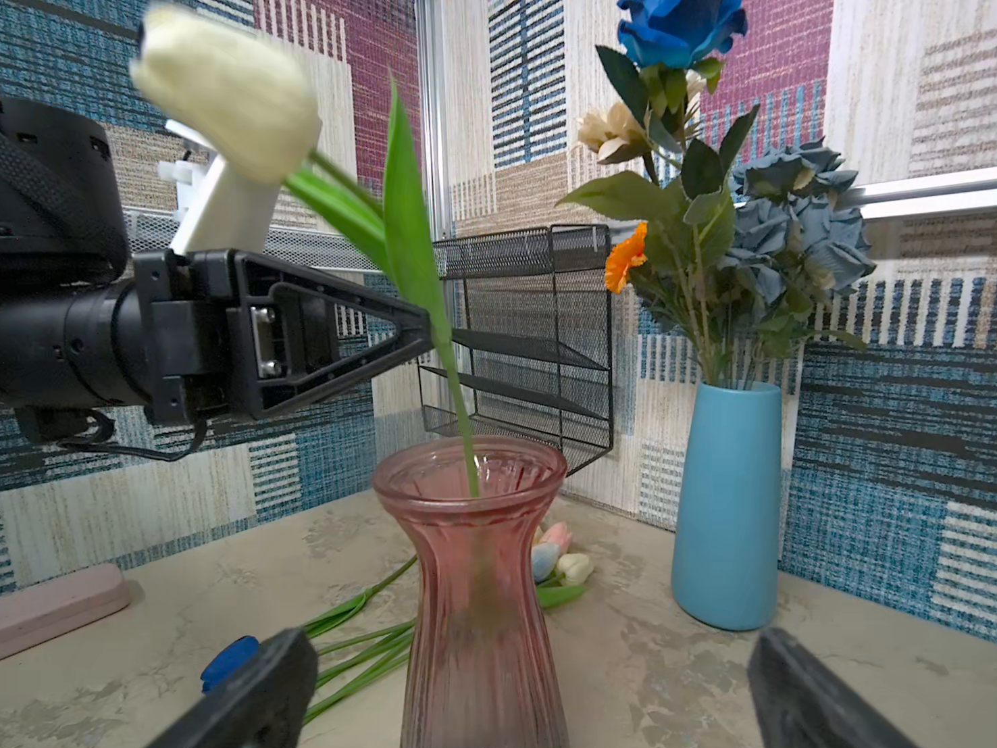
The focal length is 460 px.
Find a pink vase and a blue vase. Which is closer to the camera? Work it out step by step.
Pink vase: at (482, 741), depth ~ 22.1 cm
Blue vase: at (730, 499), depth ~ 41.2 cm
Depths: 22.1 < 41.2
Closer to the camera: pink vase
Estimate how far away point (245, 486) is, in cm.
71.0
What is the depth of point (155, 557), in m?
0.635
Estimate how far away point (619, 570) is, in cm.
53.9
